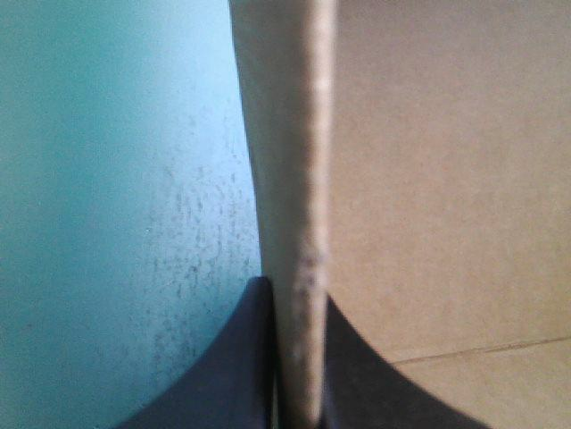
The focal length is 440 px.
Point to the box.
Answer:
[445,179]

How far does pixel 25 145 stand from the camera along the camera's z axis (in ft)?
1.127

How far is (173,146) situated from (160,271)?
107 millimetres

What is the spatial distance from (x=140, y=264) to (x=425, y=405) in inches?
11.54

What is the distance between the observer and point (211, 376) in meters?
0.073

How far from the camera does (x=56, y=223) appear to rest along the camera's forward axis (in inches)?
12.80

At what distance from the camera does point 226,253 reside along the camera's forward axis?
0.344m

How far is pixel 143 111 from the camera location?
37.9 centimetres

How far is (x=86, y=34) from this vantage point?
39.7 centimetres

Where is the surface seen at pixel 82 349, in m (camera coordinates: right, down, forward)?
(-0.133, 0.105, 0.297)

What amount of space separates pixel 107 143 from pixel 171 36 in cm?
12.8

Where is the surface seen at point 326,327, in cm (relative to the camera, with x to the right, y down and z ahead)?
(0.9, 2.7, 8.8)

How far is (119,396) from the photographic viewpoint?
291mm

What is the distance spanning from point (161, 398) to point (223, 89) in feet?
1.192

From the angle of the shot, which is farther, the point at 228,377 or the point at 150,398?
the point at 150,398

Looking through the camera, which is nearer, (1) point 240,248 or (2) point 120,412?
(2) point 120,412

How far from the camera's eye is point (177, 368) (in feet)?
0.998
